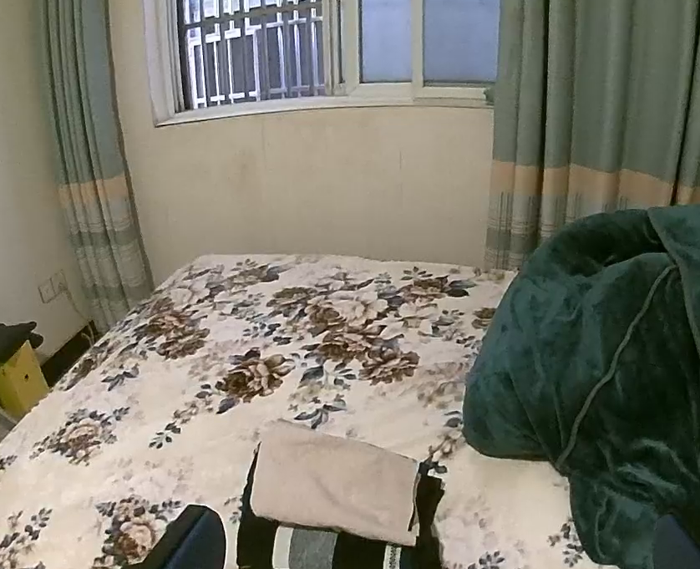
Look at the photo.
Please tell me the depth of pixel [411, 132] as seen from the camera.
Roughly 163.0 centimeters
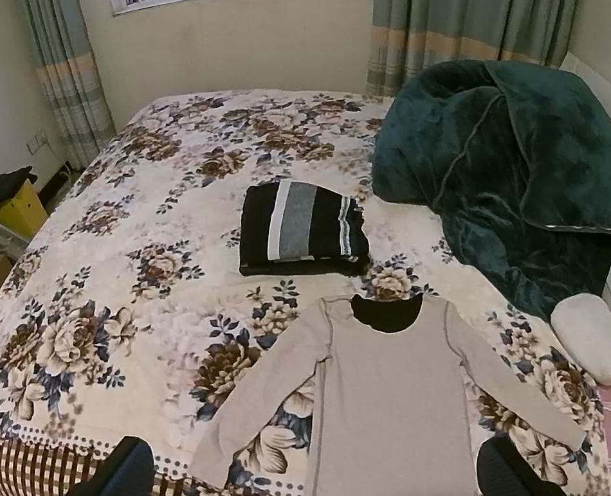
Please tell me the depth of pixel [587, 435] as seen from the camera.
Roughly 60.7 centimeters
